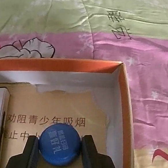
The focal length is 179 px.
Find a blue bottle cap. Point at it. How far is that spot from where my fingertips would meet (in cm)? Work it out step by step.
Where the fingertips would meet: at (62, 143), depth ≈ 12.9 cm
Blue bottle cap: at (59, 145), depth ≈ 11.5 cm
Forward = object depth - fingertip depth = 11.5 - 12.9 = -1.4 cm
Right of the fingertips ≈ -0.2 cm
Down from the fingertips ≈ -0.3 cm
Straight-line distance = sqrt(forward^2 + right^2 + down^2) = sqrt((-1.4)^2 + (-0.2)^2 + (-0.3)^2) = 1.4 cm
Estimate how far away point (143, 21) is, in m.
0.200
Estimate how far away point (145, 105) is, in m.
0.142
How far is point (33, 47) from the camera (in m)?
0.185
